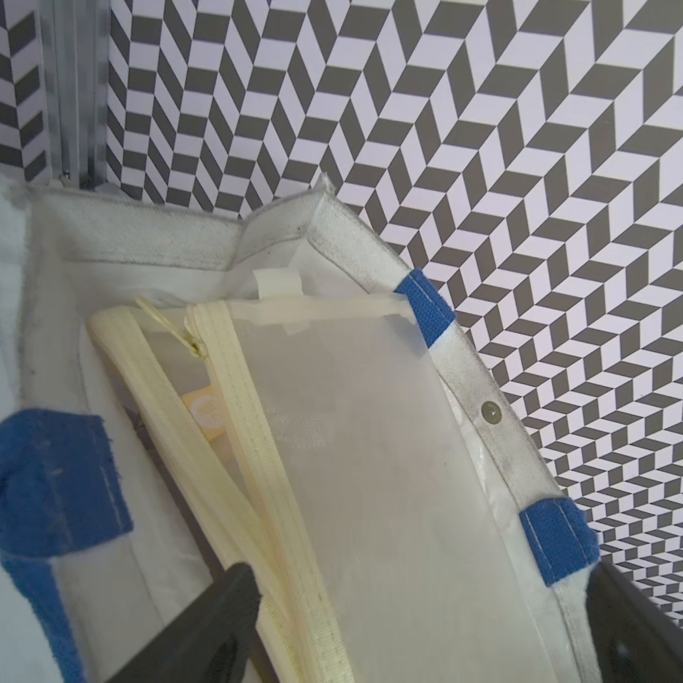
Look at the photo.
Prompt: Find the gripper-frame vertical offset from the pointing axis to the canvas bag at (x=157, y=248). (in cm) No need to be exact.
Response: 5 cm up

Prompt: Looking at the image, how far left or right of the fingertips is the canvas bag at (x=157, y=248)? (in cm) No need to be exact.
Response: 9 cm to the left

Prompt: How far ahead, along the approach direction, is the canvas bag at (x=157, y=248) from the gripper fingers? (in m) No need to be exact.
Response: approx. 0.10 m

